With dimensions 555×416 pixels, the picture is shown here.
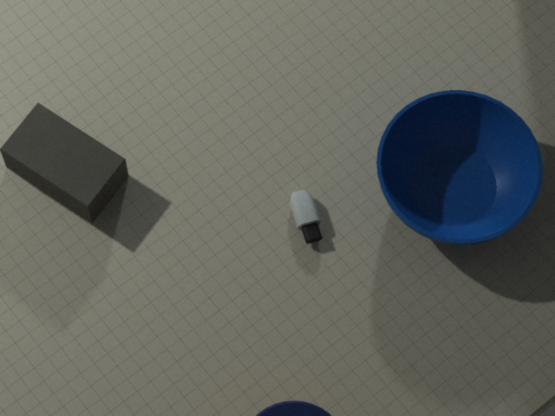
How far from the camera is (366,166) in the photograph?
118.0cm

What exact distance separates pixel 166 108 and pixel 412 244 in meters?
0.210

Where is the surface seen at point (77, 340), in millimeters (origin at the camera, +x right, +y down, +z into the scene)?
(-141, 93, 1127)

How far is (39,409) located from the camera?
110.9 cm

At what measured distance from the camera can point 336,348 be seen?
1128 millimetres

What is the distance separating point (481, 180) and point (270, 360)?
0.207 meters

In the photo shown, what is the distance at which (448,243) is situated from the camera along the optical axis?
1.122 m

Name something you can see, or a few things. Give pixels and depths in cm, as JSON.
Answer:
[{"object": "plug", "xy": [306, 215], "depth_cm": 115.1}]

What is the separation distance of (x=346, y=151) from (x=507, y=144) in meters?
0.119

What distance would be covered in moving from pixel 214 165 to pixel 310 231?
0.295ft

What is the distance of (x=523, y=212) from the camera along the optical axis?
3.687 ft

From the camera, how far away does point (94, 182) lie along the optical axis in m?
1.135

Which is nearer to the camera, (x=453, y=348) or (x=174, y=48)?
(x=453, y=348)

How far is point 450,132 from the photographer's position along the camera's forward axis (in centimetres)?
118.0

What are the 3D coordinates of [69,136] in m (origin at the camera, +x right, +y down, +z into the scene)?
(-0.149, -0.051, 1.148)

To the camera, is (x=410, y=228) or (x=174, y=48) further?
(x=174, y=48)

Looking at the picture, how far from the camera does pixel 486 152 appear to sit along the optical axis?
3.864 feet
